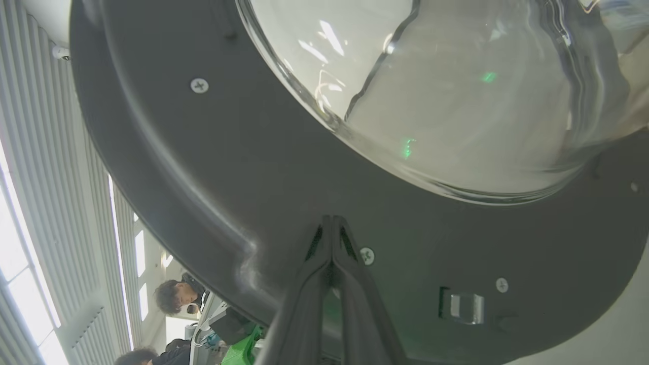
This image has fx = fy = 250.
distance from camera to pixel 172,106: 4.3 inches
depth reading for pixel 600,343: 14.0 inches
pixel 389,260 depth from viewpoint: 4.7 inches
